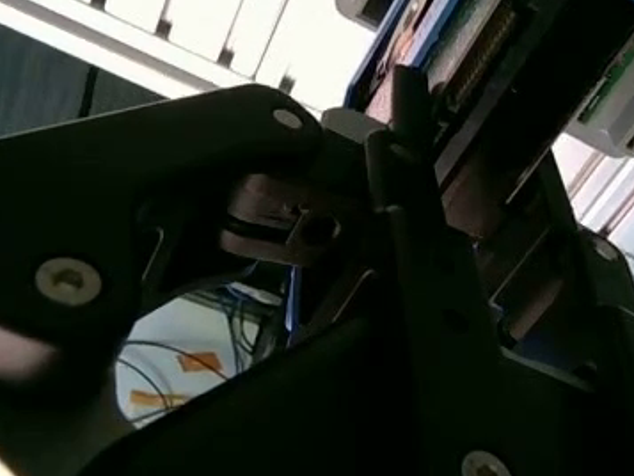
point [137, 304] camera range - 7.5cm.
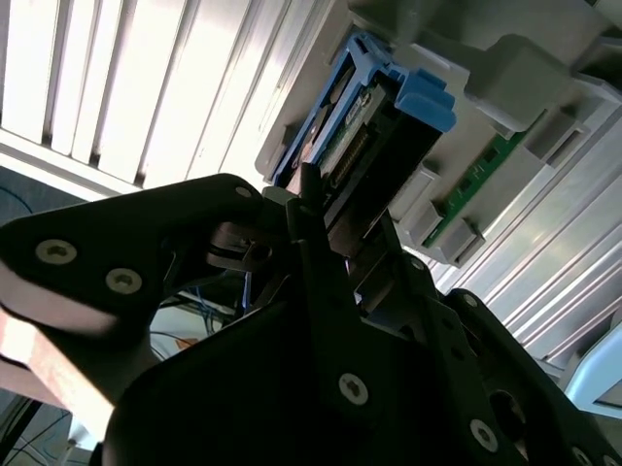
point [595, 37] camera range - 25.9cm.
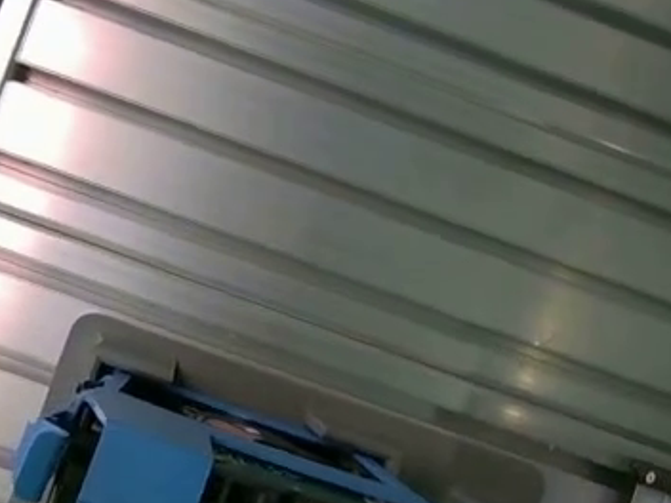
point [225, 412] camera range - 28.9cm.
